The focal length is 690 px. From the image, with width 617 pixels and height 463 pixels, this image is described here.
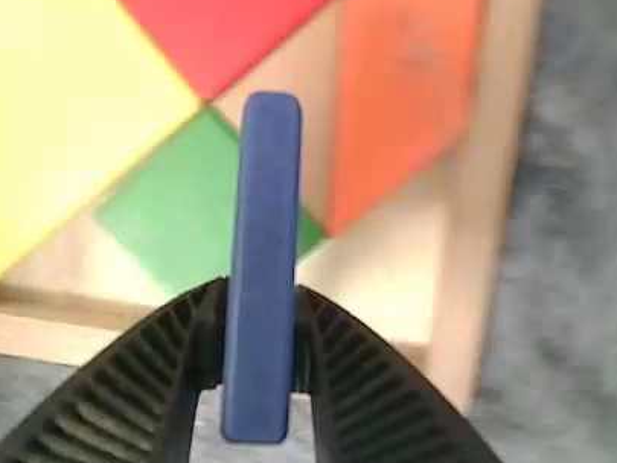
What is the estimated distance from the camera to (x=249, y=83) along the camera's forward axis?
0.452 feet

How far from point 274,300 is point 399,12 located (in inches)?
2.38

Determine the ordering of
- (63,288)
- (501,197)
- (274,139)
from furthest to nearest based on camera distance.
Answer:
(63,288) > (501,197) > (274,139)

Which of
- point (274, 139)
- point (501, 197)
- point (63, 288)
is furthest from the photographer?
point (63, 288)

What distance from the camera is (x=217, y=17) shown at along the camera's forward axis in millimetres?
133

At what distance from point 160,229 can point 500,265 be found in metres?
0.074

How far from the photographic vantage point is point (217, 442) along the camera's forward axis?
0.568 feet

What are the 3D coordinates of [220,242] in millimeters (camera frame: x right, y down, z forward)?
(-19, 2, 150)

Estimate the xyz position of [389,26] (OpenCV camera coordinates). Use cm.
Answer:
(1.6, -3.9, 13.2)

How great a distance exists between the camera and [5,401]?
17.6 cm

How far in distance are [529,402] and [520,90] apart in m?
0.071

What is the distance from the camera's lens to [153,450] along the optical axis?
88 millimetres

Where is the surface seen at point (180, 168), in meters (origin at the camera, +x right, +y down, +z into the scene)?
(-0.027, -0.013, 0.145)

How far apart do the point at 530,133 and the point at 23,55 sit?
0.106 m

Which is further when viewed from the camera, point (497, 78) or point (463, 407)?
point (463, 407)

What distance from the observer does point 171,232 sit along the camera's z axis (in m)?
0.151

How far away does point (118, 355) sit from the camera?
4.05 inches

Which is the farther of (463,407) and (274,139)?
(463,407)

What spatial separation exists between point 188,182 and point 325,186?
29mm

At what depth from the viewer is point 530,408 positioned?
0.161m

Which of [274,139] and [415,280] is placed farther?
[415,280]

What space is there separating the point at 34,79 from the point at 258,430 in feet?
0.281

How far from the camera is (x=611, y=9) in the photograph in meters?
0.134
